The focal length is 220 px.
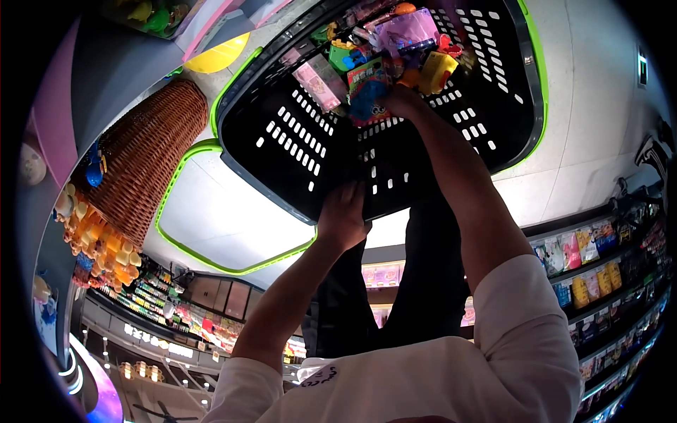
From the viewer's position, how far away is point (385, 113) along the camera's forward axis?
0.46 metres

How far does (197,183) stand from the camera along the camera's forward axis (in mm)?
1078

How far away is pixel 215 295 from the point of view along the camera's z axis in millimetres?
2694

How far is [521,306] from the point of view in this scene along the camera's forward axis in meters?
0.14

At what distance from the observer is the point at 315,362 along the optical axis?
15.39 inches

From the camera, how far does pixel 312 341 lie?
16.39 inches

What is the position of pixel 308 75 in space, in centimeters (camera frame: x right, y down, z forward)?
(-9.4, -31.0, 43.4)

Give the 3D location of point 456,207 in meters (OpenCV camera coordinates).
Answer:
(0.152, -0.002, 0.282)

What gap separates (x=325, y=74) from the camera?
454 mm

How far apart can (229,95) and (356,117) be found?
337 mm

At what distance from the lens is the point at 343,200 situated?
1.414 feet

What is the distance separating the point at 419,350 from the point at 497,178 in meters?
0.94

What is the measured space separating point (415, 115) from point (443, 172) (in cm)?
12.3

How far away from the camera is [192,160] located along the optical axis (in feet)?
3.02

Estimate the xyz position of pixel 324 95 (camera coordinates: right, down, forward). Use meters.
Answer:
(-0.059, -0.275, 0.475)

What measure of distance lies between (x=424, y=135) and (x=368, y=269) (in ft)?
3.87
